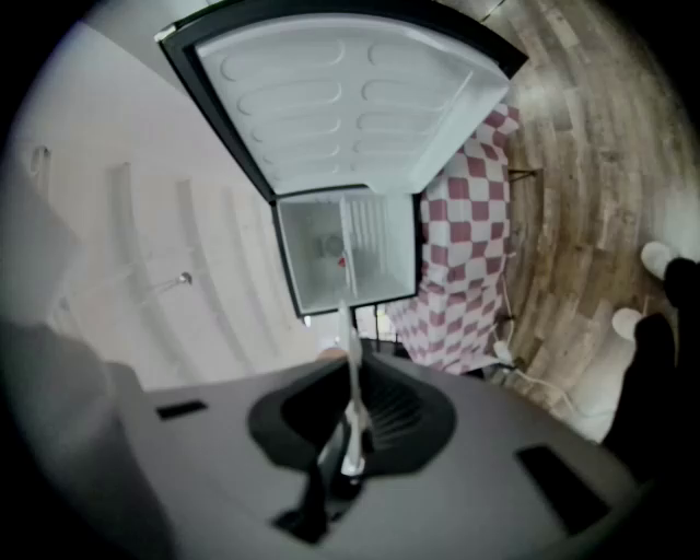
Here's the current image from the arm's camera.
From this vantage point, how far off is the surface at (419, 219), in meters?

About 0.51 m.

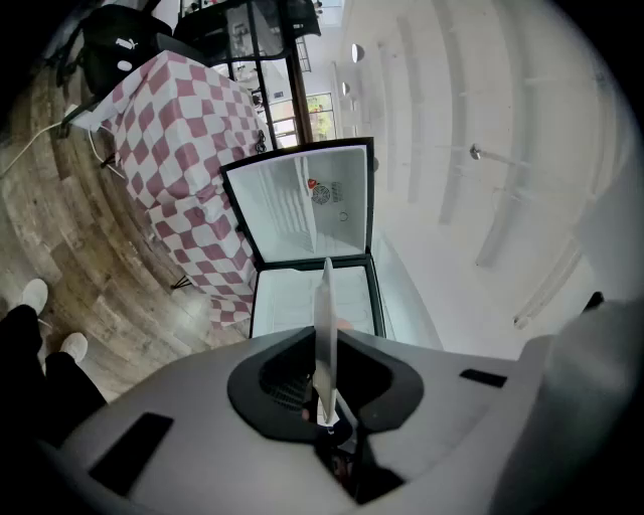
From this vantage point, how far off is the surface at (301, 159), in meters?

About 0.43 m.

